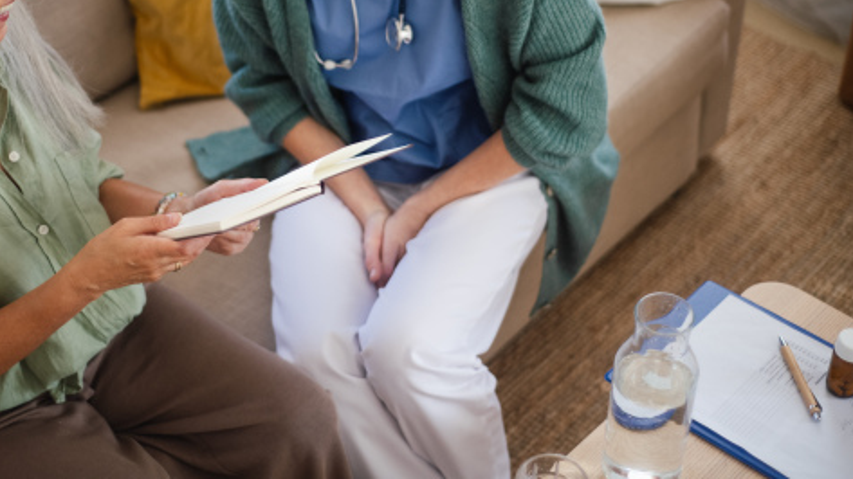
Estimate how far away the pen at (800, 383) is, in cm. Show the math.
Edges: (778, 338), (819, 419)
Physical size across the view ~ 10.9 cm
Apparent size = sqrt((819 - 778)**2 + (419 - 338)**2) = 91 px
Focal length ~ 1110 px
Distance = focal length * physical size / apparent size = 1110 * 10.9 / 91 = 133.0 cm
